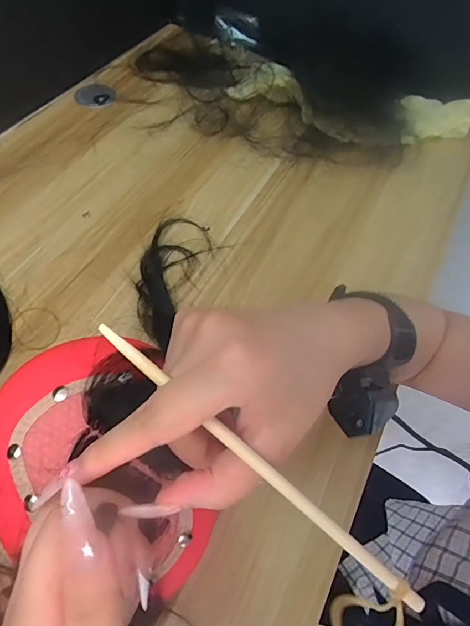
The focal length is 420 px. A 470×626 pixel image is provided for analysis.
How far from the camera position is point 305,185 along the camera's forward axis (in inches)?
22.50

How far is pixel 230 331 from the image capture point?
0.172 metres

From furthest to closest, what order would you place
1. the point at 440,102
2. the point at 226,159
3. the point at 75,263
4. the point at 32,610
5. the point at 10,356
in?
the point at 440,102 → the point at 226,159 → the point at 75,263 → the point at 10,356 → the point at 32,610

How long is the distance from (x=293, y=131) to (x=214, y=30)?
0.332 m

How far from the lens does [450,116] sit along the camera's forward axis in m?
0.624

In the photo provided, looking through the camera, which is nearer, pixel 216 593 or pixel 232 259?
pixel 216 593

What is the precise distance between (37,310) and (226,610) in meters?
0.322

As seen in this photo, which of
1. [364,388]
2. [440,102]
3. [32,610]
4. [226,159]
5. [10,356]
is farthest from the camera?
[440,102]

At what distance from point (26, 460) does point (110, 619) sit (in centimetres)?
12.2

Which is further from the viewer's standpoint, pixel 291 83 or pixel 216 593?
pixel 291 83

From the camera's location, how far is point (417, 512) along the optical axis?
0.483m

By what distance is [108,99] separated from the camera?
647 mm

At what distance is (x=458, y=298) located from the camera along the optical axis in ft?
3.391

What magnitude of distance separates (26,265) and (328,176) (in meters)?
0.400

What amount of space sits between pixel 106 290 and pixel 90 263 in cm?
4.5

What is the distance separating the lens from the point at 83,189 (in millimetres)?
532

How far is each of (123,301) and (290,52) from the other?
1.818 feet

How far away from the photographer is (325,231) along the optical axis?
1.733ft

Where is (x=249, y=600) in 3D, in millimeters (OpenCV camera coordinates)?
(11, 212, 310)

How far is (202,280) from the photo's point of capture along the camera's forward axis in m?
0.470

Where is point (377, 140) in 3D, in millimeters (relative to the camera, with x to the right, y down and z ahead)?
(206, -249, 610)

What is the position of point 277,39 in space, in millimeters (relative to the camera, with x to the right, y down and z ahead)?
(71, -462, 713)

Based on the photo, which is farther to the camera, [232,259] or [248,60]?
[248,60]
